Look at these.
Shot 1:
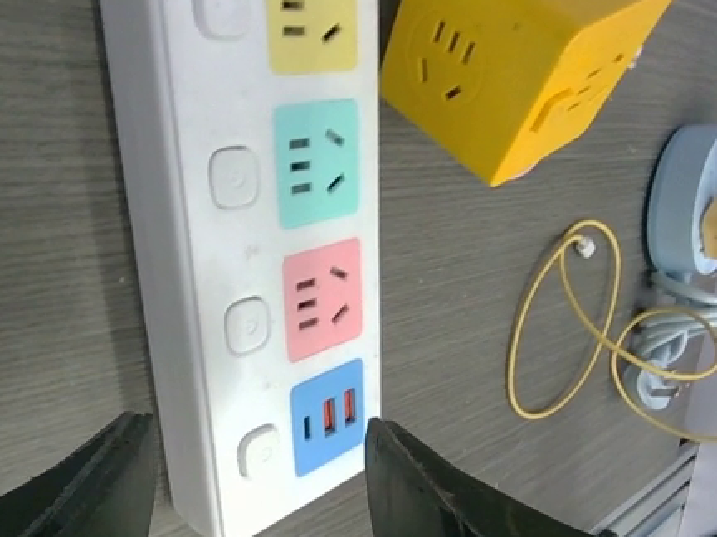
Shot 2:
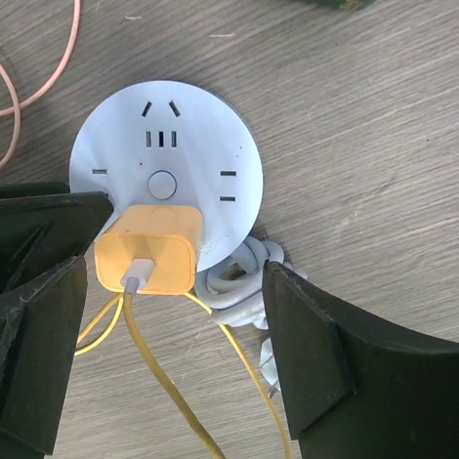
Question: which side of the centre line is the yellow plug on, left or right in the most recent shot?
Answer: Left

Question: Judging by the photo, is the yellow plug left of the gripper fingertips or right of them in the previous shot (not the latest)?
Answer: Right

